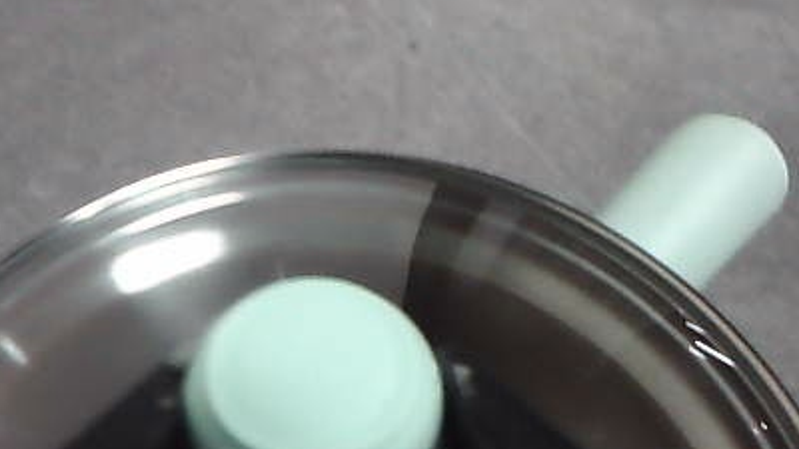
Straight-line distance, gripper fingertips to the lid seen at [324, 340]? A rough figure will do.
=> 0.02 metres
